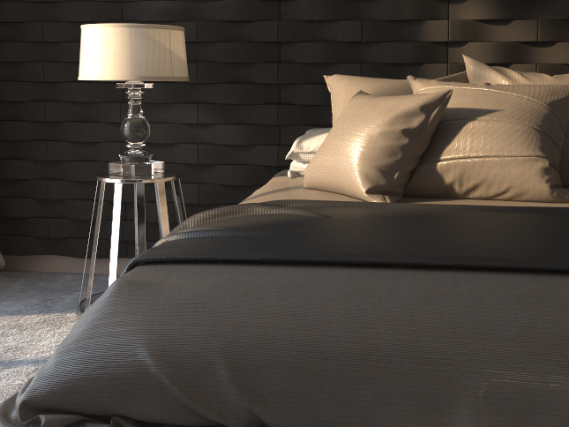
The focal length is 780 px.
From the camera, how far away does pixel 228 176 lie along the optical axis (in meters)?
3.82

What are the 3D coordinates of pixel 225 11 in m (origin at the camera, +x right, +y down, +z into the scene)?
(-0.28, -0.97, 3.68)

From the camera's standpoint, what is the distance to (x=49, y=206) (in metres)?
4.07

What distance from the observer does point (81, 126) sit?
12.8 ft

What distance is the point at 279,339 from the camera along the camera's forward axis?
1.62 metres

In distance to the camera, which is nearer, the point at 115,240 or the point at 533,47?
the point at 115,240

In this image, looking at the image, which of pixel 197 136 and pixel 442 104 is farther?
pixel 197 136

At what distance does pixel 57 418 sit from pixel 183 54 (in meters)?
1.94

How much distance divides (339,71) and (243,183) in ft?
2.36

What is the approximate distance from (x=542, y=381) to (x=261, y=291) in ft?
2.00

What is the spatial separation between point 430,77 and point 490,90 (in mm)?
893

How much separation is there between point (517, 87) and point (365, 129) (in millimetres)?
581

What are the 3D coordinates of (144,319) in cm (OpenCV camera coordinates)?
(-30, 23, 171)

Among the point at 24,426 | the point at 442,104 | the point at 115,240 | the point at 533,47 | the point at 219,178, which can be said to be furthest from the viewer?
the point at 219,178

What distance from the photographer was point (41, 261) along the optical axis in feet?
13.7

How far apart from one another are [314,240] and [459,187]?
84 centimetres

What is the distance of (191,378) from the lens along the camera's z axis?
163 centimetres

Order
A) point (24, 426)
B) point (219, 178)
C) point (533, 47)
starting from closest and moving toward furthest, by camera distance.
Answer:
1. point (24, 426)
2. point (533, 47)
3. point (219, 178)

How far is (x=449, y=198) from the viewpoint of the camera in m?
2.65

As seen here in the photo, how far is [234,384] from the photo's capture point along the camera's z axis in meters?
1.61

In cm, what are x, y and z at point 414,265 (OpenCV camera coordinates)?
(30, 12, 180)

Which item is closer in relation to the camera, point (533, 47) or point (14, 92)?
point (533, 47)

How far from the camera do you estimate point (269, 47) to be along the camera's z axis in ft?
12.1
